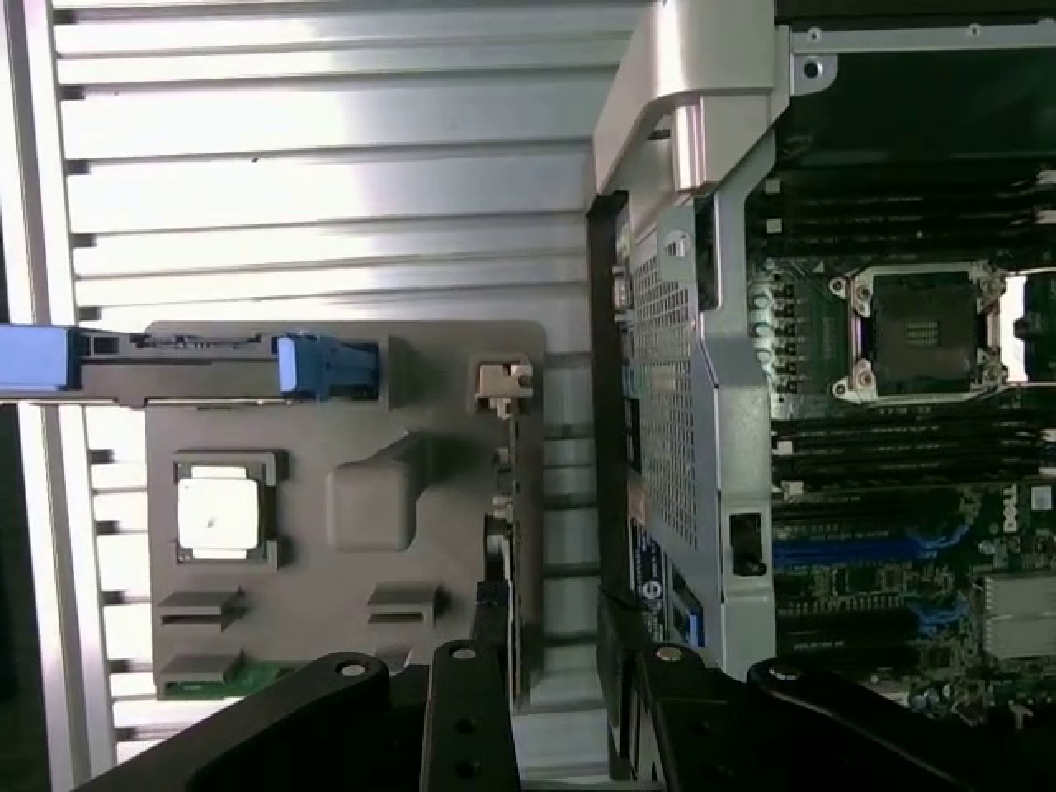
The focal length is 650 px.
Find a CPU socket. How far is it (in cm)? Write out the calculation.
Location: (921, 320)
Edges: (850, 335), (996, 331)
Size in the image = √((996 - 850)² + (335 - 331)²) = 146 px
True size ≈ 8.0 cm
Depth = focal length · true size / size in the image = 650 · 8.0 / 146 = 35.6 cm
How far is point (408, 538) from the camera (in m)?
0.22
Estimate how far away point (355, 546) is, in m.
0.22
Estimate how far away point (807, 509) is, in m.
0.35
